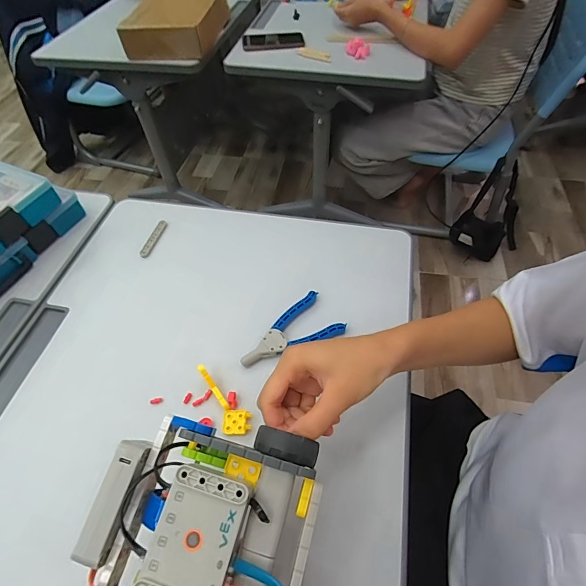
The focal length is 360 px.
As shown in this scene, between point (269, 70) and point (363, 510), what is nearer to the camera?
point (363, 510)

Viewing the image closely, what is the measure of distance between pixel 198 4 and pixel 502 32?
0.81 m

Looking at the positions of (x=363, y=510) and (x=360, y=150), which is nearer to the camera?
(x=363, y=510)

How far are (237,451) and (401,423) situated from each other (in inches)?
9.00

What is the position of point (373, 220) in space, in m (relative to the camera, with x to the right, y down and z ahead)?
(0.294, -0.262, 1.313)

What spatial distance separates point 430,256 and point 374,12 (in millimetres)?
772

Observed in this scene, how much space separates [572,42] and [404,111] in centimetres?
50.9

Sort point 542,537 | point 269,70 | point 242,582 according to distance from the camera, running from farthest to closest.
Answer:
point 269,70
point 542,537
point 242,582

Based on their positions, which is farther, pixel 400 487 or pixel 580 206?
pixel 580 206

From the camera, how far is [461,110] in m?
1.07

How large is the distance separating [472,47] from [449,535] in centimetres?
108.0

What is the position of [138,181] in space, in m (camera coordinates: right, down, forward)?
(-0.698, -0.503, 1.634)

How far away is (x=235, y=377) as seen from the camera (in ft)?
1.39

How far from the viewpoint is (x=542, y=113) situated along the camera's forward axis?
1000 mm

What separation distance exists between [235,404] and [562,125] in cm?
202.2

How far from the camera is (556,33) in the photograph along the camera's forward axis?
1.02 metres

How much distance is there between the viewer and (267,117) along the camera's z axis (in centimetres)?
164.9

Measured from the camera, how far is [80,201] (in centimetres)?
60.3

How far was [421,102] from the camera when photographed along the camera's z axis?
1.13 metres

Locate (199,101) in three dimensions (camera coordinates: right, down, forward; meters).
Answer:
(-0.381, -0.782, 1.476)

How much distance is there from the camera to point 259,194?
1.64 metres

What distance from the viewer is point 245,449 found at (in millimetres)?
252

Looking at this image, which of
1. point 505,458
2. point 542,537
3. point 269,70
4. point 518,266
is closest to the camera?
point 542,537
